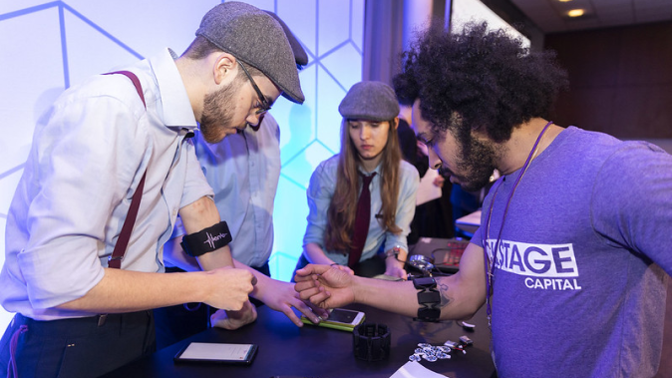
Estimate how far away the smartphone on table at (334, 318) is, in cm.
136.7
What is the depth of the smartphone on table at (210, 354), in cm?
113.2
